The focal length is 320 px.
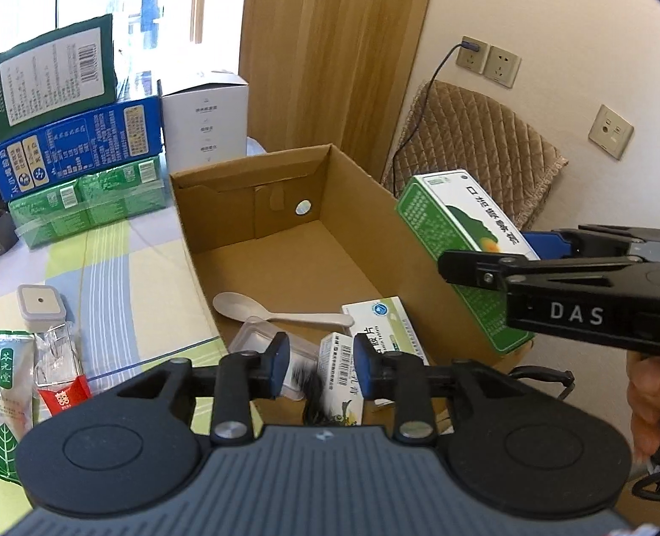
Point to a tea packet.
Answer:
[8, 373]

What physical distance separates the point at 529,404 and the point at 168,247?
1.423 ft

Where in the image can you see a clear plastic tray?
(256, 338)

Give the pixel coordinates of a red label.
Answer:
[65,397]

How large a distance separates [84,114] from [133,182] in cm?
13.0

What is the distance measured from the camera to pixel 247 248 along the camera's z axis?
1.353 ft

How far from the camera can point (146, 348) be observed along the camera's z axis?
0.964 feet

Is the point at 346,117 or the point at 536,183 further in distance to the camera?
the point at 346,117

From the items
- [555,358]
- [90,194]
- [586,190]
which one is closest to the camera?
[90,194]

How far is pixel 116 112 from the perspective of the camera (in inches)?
11.89

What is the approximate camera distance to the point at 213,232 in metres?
0.38

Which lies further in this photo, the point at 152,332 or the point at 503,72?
the point at 503,72

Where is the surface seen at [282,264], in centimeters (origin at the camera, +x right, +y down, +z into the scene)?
(-6.2, -0.5, 40.7)

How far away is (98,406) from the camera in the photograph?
0.06 m

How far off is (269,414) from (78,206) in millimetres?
388

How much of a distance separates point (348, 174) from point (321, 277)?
13.3 cm

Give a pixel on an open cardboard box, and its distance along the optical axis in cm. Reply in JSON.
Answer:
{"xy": [364, 230], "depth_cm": 38.4}

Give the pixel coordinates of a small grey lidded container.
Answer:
(40, 304)

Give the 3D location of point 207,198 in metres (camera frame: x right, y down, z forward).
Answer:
(-0.141, -0.080, 0.340)

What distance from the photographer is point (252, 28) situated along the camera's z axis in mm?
466

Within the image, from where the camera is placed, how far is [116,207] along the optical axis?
1.266ft

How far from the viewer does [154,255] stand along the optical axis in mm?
381

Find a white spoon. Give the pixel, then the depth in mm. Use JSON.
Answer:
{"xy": [262, 310], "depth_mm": 340}
